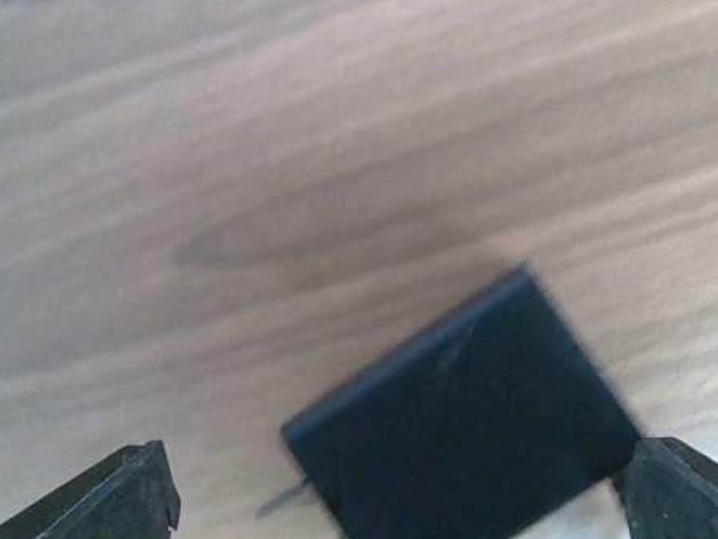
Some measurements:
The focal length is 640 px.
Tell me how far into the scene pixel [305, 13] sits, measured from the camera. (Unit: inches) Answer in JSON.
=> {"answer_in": 5.0}
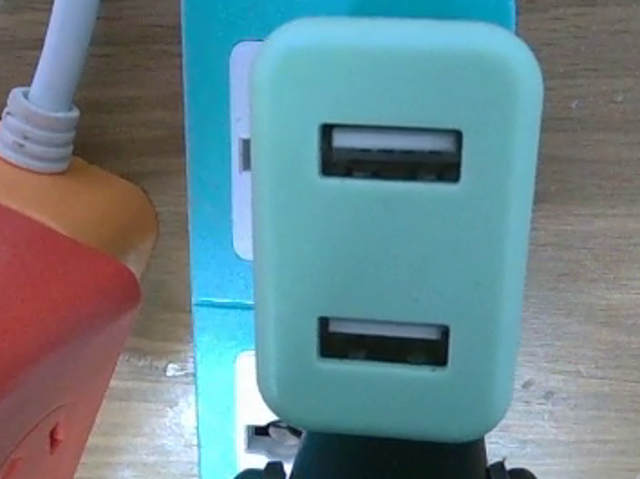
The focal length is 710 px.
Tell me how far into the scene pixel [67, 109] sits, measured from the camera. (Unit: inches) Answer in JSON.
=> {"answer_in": 5.4}
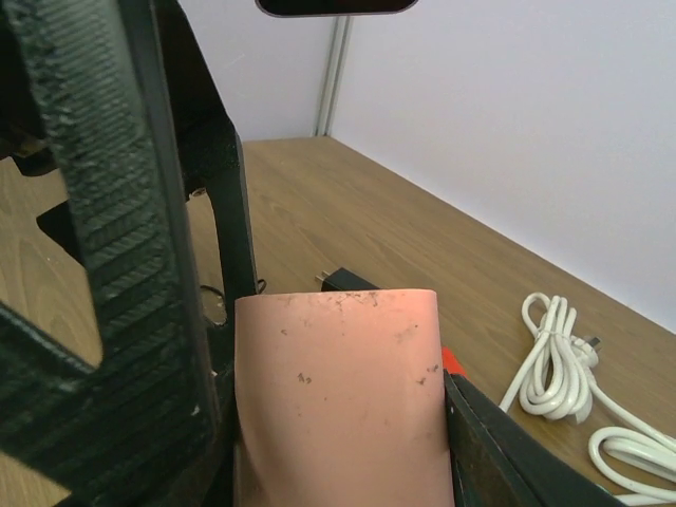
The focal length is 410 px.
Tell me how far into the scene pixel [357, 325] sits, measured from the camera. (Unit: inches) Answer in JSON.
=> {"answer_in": 3.1}
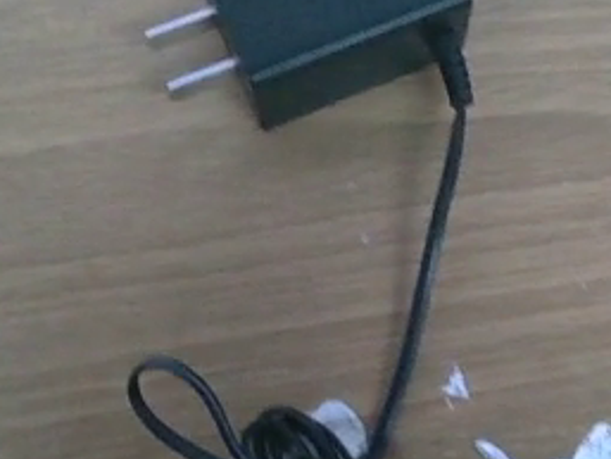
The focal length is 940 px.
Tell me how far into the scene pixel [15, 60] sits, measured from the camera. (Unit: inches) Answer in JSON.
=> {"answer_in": 8.6}
